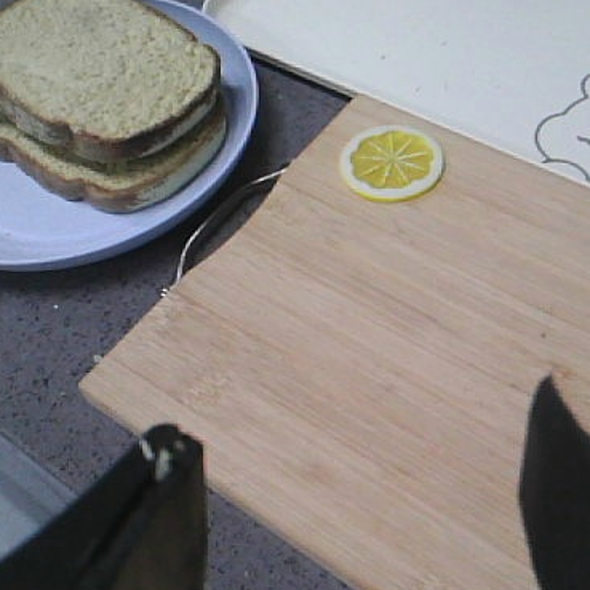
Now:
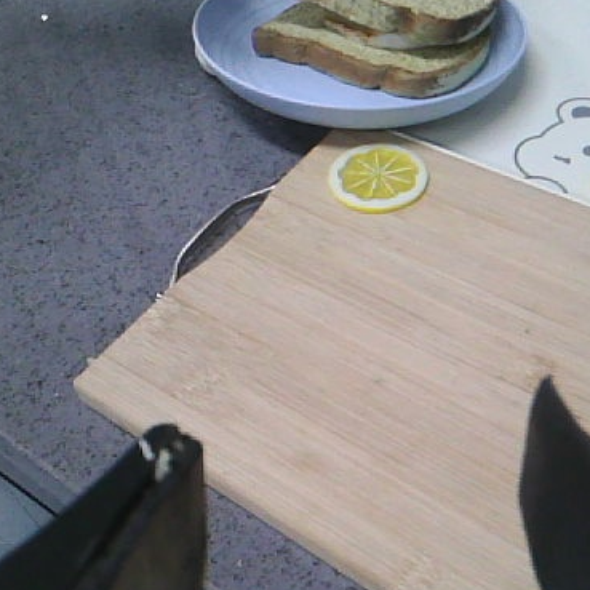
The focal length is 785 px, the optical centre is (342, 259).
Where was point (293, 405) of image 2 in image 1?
[301, 412]
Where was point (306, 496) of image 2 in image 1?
[313, 509]
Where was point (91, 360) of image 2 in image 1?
[97, 358]
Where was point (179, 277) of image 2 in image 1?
[186, 271]
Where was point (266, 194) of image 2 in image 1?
[275, 179]
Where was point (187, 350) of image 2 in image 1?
[194, 351]
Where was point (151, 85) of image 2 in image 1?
hidden
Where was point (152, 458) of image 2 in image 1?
on the gripper
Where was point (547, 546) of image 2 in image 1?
on the gripper
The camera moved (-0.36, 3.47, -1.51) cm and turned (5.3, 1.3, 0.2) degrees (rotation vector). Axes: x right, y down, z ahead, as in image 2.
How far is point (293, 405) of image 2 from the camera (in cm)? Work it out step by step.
In image 1: (301, 412)
Lens distortion: small
Corrected for the turn = (301, 412) rotated by (-5.3, -1.3, -0.2) degrees = (283, 489)
Disparity in y = 489 - 405 = 84 px
Pixels from centre = 489 - 259 = 230 px
Depth = (focal length * move down - pixels from centre * move ahead) / disparity = (785 * 3.47 - 230 * (-1.51)) / 84 = (2723.95 - (-347.3)) / 84 = 3071.25 / 84 = 36.6 cm
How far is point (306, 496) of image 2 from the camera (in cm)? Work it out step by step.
In image 1: (313, 509)
Lens distortion: small
Corrected for the turn = (313, 509) rotated by (-5.3, -1.3, -0.2) degrees = (295, 592)
Disparity in y = 592 - 496 = 96 px
Pixels from centre = 592 - 259 = 333 px
Depth = (focal length * move down - pixels from centre * move ahead) / disparity = (785 * 3.47 - 333 * (-1.51)) / 96 = (2723.95 - (-502.83)) / 96 = 3226.78 / 96 = 33.6 cm
